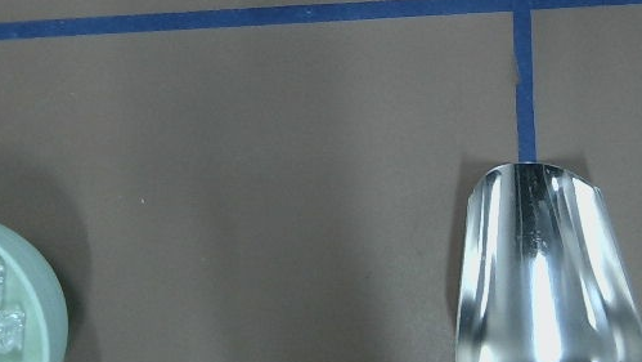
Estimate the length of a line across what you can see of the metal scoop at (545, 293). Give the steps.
Actual size ≈ 9.2 cm
Endpoints: (458, 293), (632, 293)
Size in pixels = 632 - 458 = 174 px
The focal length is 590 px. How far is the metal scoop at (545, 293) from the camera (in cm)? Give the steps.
Depth = focal length × actual size / size in pixels = 590 × 9.2 / 174 = 31.2 cm
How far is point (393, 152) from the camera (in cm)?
33.7
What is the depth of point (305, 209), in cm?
34.0
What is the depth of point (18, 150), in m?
0.34
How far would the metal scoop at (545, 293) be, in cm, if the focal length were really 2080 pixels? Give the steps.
Depth = focal length × actual size / size in pixels = 2080 × 9.2 / 174 = 110.0 cm
